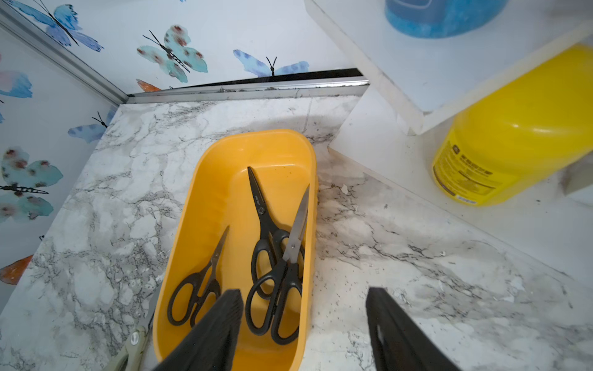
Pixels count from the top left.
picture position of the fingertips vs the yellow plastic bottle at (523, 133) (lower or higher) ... lower
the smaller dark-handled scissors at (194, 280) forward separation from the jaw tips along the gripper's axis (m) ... 0.106
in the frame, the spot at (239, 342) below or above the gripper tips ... below
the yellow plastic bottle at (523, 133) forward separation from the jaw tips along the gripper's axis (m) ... 0.057
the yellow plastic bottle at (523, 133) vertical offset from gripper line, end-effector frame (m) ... up: 0.059
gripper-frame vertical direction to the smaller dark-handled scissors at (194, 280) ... down
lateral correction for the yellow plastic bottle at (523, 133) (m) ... right: 0.129
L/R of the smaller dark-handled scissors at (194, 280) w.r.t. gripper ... left
